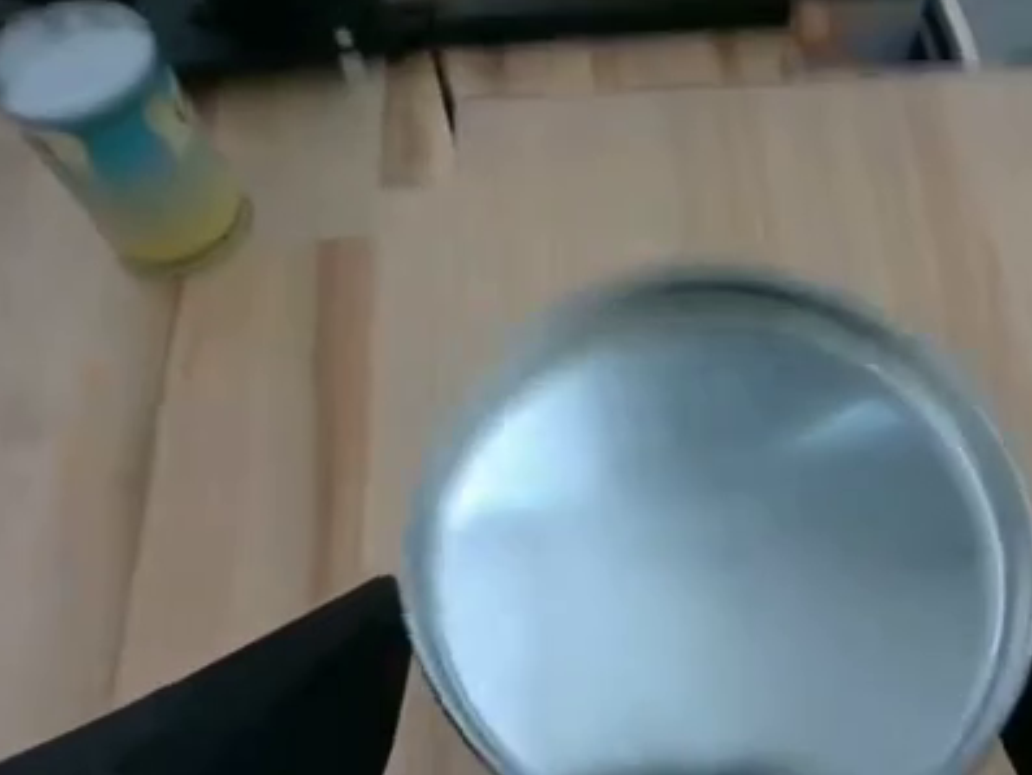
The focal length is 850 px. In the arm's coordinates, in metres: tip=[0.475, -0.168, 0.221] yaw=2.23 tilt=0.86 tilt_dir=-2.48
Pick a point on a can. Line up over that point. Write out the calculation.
Can: at (84, 84)
Going straight down, the gripper lands at: (707, 608)
Error right in the picture ≈ -0.224 m
Error up in the picture ≈ 0.252 m
Picture right, in the arm's axes = (cos(yaw), sin(yaw)) = (cos(2.23), sin(2.23)) = (-0.612, 0.790)
Picture up, in the arm's axes = (-sin(yaw), cos(yaw)) = (-0.790, -0.612)
Move = error right × picture right + error up × picture up = -0.224 × (-0.612, 0.790) + 0.252 × (-0.790, -0.612) = (-0.062, -0.331) m
Target = tip + move = (0.475, -0.168) + (-0.062, -0.331) = (0.413, -0.499) m
Length of the move = √((-0.062)² + (-0.331)²) = 0.337 m
Lined up before the move (within 0.02 m)? 0.337 ≥ 0.02, so no
